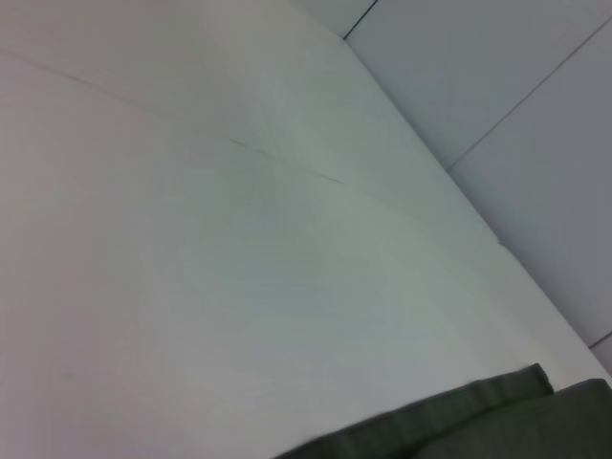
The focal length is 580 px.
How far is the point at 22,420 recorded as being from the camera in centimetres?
21.0

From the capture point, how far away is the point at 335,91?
898mm

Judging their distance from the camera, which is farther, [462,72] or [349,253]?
[462,72]

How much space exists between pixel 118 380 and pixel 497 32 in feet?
3.349

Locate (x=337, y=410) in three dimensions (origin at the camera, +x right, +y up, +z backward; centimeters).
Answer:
(2.2, -10.3, -33.9)

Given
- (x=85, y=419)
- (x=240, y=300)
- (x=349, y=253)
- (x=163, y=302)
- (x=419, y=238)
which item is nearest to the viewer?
(x=85, y=419)

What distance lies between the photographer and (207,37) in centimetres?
64.9

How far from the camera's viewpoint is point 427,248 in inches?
26.54

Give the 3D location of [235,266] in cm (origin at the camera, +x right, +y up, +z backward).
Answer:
(-4.1, -2.1, -37.1)

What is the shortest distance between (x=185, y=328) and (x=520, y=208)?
32.68 inches

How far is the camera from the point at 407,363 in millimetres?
439

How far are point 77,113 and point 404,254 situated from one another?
355 millimetres

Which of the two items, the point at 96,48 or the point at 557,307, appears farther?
the point at 557,307

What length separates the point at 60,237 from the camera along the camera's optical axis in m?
0.284

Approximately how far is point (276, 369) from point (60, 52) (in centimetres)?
26.6

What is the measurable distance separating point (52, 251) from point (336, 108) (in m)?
0.611

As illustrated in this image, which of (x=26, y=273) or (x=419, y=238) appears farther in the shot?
(x=419, y=238)

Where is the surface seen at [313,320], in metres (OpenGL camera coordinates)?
(0.009, -0.059, -0.389)

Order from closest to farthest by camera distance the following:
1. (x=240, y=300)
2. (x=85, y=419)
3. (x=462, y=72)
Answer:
1. (x=85, y=419)
2. (x=240, y=300)
3. (x=462, y=72)

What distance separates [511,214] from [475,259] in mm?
268

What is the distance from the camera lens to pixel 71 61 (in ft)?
1.337

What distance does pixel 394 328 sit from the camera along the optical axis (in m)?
0.465

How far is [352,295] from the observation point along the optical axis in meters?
0.455
